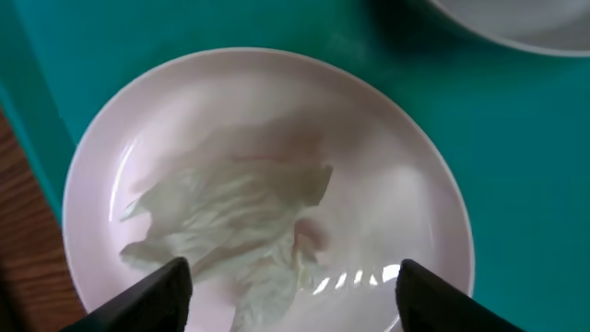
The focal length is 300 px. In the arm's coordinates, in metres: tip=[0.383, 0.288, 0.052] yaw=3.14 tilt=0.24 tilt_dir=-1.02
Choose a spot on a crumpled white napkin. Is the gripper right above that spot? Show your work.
Crumpled white napkin: pixel (231, 217)
Going straight down, the gripper lands at: (306, 212)
Offset right in the image ≈ -0.037 m
Offset up in the image ≈ -0.003 m
Image right, in the arm's axes = (cos(yaw), sin(yaw)) = (cos(3.14), sin(3.14)) = (-1.000, 0.002)
Image up, in the arm's axes = (-sin(yaw), cos(yaw)) = (-0.002, -1.000)
Move = offset right × image right + offset up × image up = -0.037 × (-1.000, 0.002) + (-0.003) × (-0.002, -1.000) = (0.037, 0.003) m
Target = tip + move = (0.383, 0.288) + (0.037, 0.003) = (0.420, 0.291) m
Length of the move = √(0.037² + 0.003²) = 0.037 m
Lined up (within 0.02 m)? 0.037 ≥ 0.02, so no
